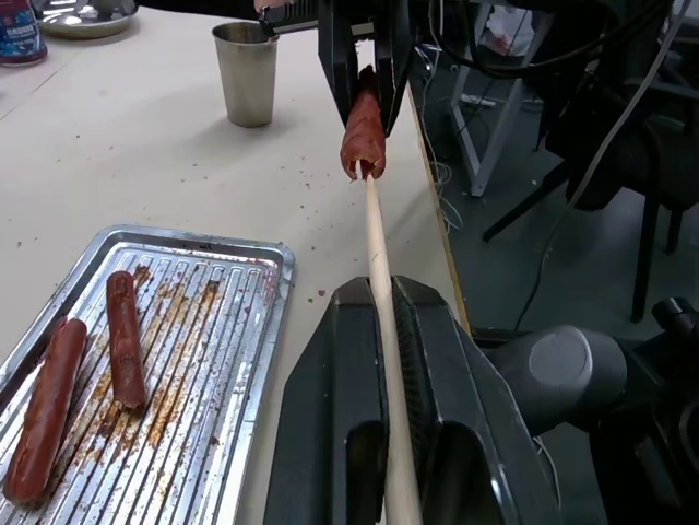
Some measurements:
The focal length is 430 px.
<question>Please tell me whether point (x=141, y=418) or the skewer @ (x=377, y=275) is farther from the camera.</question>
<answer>I'd go with point (x=141, y=418).</answer>
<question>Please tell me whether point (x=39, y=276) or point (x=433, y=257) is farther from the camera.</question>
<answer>I'd go with point (x=433, y=257).</answer>
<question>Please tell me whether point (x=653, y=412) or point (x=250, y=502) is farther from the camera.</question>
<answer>I'd go with point (x=653, y=412).</answer>
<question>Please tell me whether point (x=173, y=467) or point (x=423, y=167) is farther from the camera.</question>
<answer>I'd go with point (x=423, y=167).</answer>
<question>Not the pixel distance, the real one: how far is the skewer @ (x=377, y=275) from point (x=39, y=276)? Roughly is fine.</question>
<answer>It's about 10 in.</answer>
